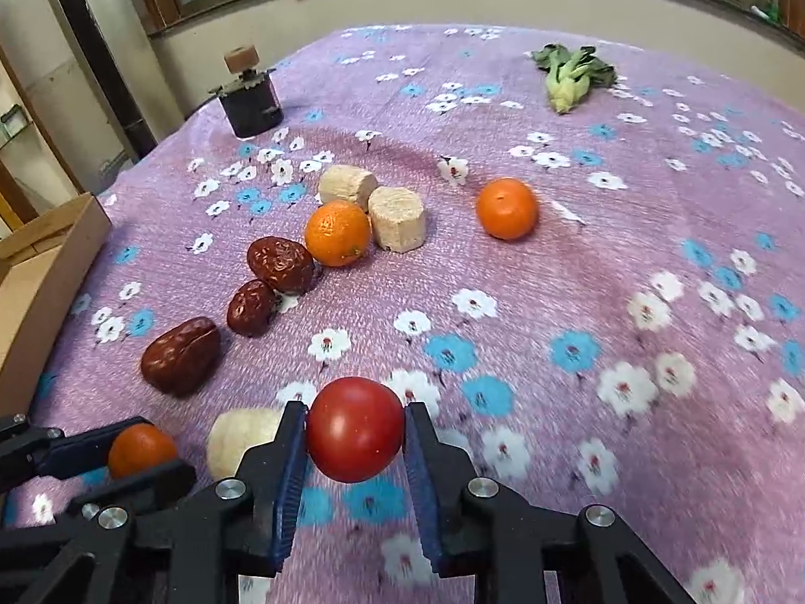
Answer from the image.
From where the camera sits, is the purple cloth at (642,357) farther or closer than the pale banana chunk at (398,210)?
Closer.
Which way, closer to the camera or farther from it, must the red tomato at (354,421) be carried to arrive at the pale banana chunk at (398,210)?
Farther.
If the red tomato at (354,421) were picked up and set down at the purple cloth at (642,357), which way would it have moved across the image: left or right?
Right.
